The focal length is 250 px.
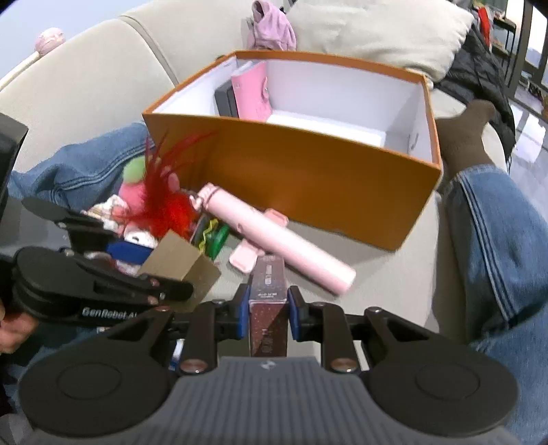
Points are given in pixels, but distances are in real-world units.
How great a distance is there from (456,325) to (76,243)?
34.5cm

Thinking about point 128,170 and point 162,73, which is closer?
point 128,170

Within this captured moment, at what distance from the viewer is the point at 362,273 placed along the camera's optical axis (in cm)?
23.4

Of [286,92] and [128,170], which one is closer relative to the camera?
[128,170]

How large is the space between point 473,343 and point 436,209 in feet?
0.558

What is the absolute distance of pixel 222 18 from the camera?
0.404 metres

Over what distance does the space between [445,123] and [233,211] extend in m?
0.377

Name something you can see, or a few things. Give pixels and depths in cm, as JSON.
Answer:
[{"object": "cushion", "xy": [377, 291], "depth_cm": 22.2}, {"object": "dark maroon box", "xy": [267, 301], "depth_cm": 10.8}]

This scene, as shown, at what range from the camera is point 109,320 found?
0.121 m

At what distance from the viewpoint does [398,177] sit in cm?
16.9

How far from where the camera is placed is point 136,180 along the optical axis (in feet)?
0.815

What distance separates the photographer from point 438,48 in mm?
314

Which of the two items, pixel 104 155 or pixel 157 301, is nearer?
pixel 157 301

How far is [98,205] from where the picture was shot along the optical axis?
0.226 m

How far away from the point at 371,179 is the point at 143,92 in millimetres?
394

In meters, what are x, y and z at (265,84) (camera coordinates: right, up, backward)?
(-0.012, 0.227, -0.352)

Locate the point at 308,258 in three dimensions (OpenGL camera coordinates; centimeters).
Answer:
(3.0, -2.4, -21.6)

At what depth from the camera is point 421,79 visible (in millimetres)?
255
